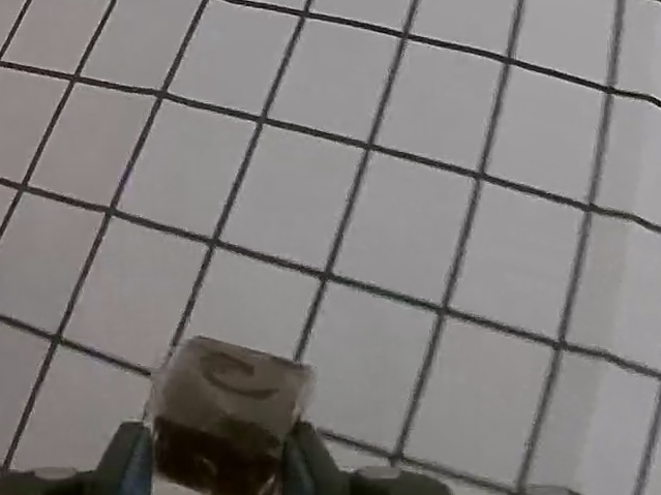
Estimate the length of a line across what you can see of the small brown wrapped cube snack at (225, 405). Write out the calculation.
Actual size ~ 2.9 cm
Edges: (199, 492), (243, 347)
Size in the image = sqrt((243 - 199)**2 + (492 - 347)**2) = 152 px
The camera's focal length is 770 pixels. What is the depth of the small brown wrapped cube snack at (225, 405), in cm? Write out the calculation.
Depth = focal length * actual size / size in the image = 770 * 2.9 / 152 = 14.7 cm
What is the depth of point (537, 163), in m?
0.233
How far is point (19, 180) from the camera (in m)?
0.269
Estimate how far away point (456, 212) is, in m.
0.234
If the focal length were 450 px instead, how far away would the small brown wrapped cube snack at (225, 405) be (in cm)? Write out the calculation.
Depth = focal length * actual size / size in the image = 450 * 2.9 / 152 = 8.6 cm
